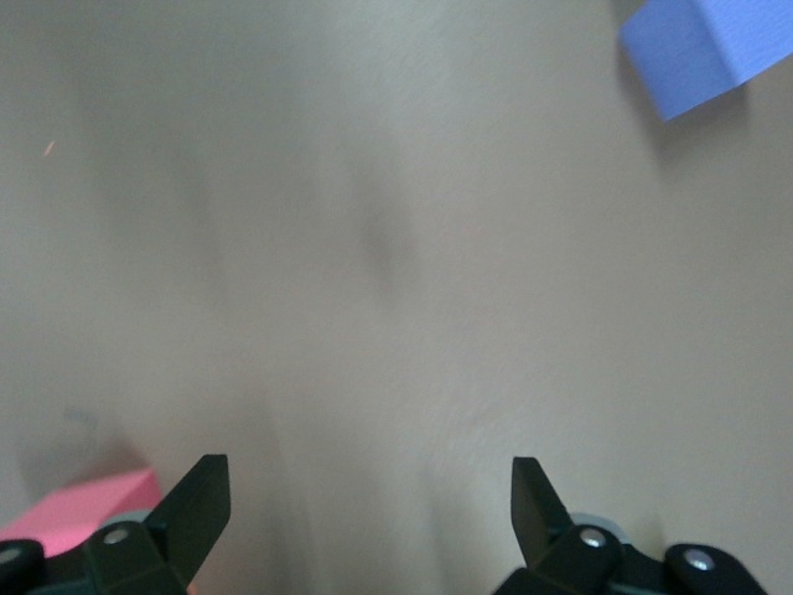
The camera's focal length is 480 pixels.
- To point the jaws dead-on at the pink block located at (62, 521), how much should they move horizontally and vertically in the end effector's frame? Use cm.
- 15.7cm to the left / 5.2cm down
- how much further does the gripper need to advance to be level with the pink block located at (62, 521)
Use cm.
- roughly 6.7cm
